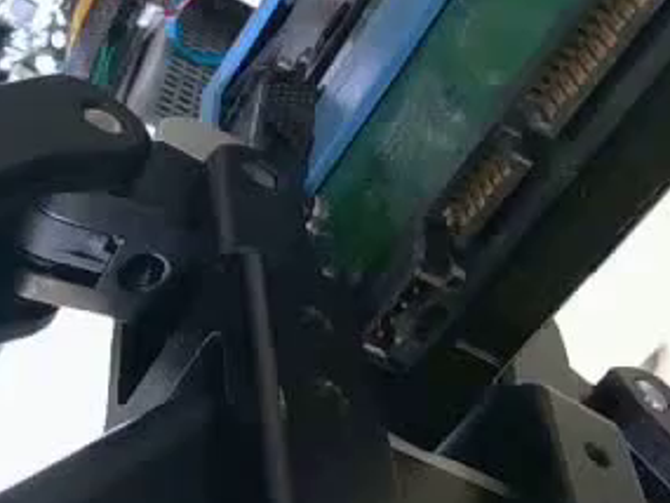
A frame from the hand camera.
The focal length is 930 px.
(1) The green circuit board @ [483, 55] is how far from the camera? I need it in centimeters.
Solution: The depth is 11.3 centimeters.
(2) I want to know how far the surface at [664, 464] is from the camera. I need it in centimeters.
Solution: 11.2 centimeters.
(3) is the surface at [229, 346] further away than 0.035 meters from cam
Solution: yep
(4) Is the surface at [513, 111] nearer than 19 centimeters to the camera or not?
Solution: yep
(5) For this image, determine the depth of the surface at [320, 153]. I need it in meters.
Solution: Roughly 0.141 meters.
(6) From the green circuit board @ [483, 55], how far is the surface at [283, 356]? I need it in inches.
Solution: Approximately 2.0 inches.
